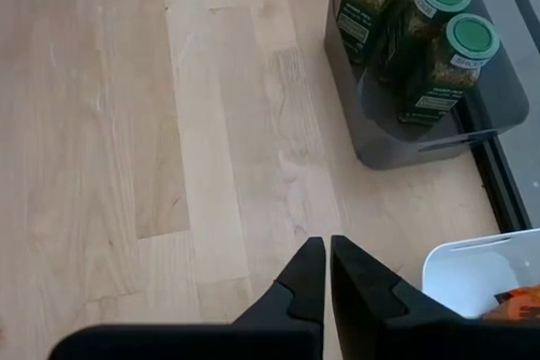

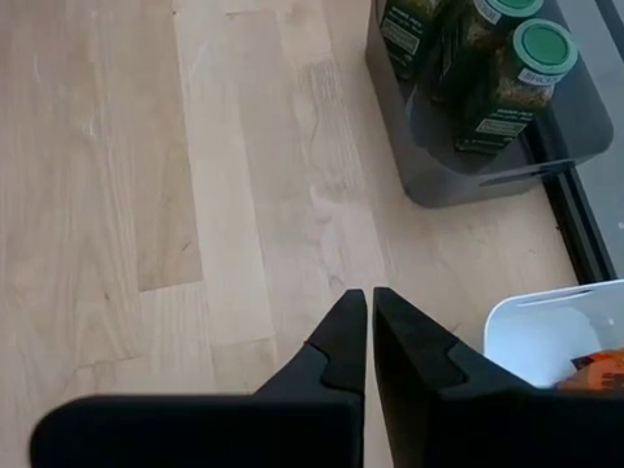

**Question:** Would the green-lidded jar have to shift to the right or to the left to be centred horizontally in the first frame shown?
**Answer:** Left

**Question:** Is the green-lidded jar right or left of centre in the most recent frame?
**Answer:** Right

